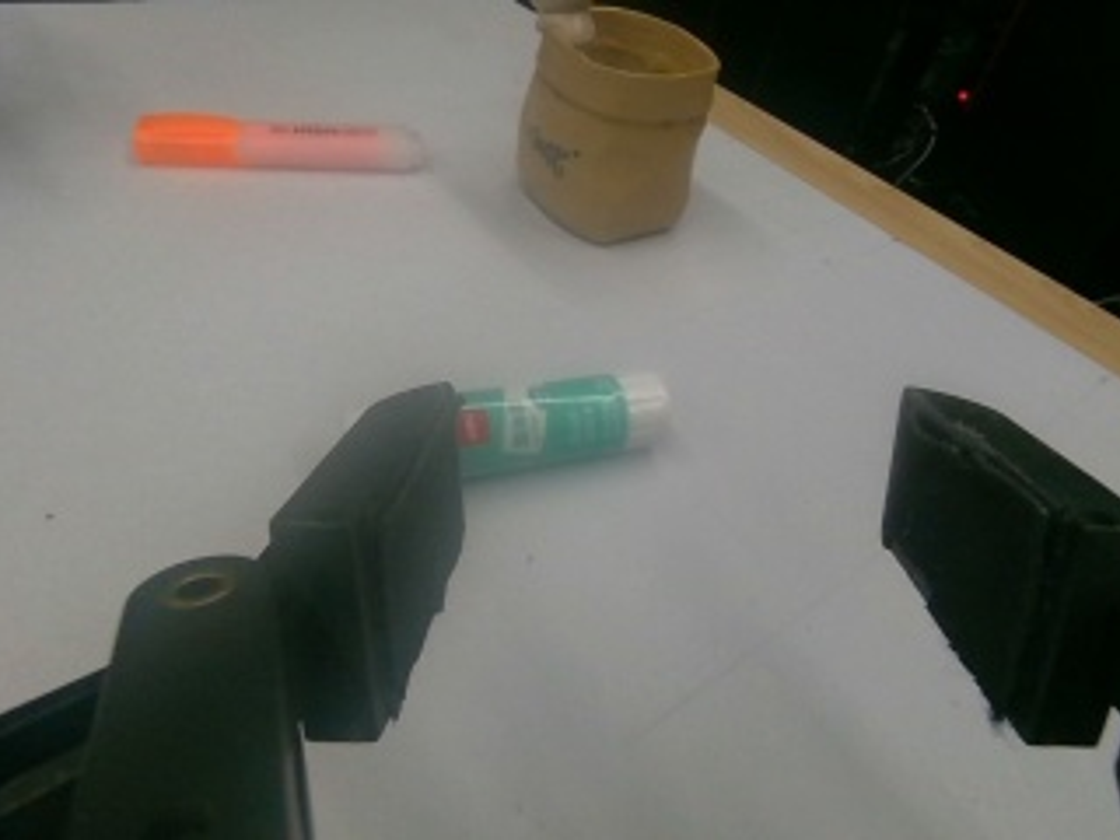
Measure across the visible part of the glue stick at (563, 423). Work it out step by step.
True span ≈ 2.5 cm
Endpoints: (558, 379), (569, 462)
Apparent span = √((569 − 558)² + (462 − 379)²) = 84 px
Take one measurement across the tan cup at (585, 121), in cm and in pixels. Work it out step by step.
True span ≈ 7.5 cm
Endpoints: (524, 110), (696, 141)
Apparent span = √((696 − 524)² + (141 − 110)²) = 175 px
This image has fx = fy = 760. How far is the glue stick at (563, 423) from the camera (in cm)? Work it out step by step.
Depth = focal length × true span / apparent span = 760 × 2.5 / 84 = 22.6 cm
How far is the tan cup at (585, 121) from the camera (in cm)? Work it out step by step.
Depth = focal length × true span / apparent span = 760 × 7.5 / 175 = 32.6 cm
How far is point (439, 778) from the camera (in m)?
0.166
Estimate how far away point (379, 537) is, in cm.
7.1
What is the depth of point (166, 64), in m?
0.396
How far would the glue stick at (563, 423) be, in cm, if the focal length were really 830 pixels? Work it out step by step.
Depth = focal length × true span / apparent span = 830 × 2.5 / 84 = 24.7 cm
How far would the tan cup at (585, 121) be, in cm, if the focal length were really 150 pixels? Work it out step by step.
Depth = focal length × true span / apparent span = 150 × 7.5 / 175 = 6.4 cm
